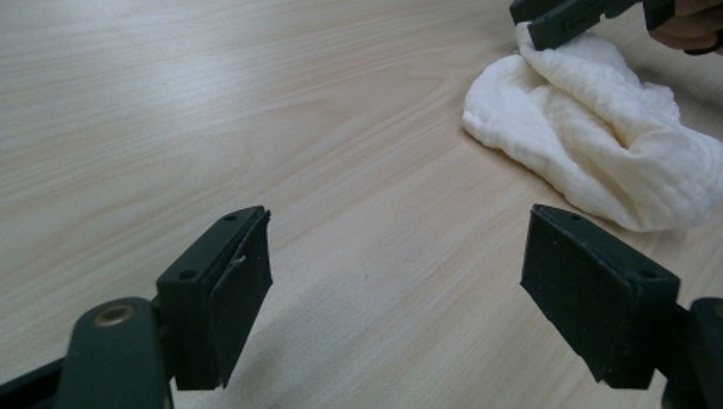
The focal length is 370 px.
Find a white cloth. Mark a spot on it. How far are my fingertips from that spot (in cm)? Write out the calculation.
Where the fingertips would meet: pixel (393, 229), depth ~ 11.4 cm
White cloth: pixel (561, 106), depth ~ 22.0 cm
Ahead = object depth - fingertip depth = 22.0 - 11.4 = 10.6 cm
Right of the fingertips ~ 11.0 cm
Down from the fingertips ~ -6.6 cm
Distance = sqrt(ahead**2 + right**2 + down**2) = sqrt(10.6**2 + 11.0**2 + (-6.6)**2) = 16.6 cm
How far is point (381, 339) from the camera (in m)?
0.138
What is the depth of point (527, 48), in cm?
24.9
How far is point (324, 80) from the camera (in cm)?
22.2
